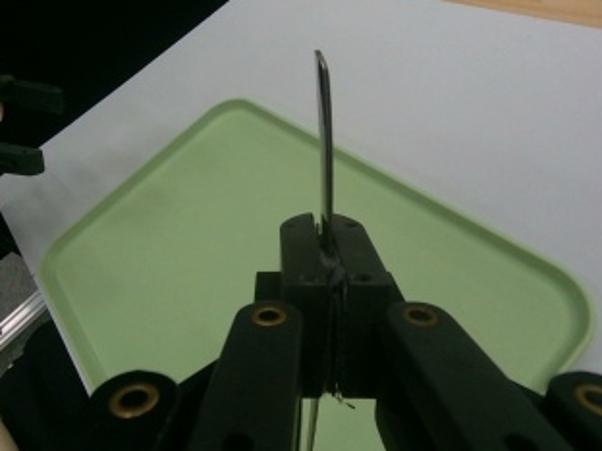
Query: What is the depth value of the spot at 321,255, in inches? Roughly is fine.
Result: 4 inches
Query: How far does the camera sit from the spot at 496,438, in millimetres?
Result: 48 millimetres
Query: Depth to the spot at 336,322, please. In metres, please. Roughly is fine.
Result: 0.08 metres
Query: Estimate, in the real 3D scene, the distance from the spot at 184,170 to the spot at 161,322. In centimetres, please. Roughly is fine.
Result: 16 centimetres
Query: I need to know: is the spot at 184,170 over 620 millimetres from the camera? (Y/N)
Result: N
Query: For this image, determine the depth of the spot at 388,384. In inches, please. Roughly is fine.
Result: 3 inches
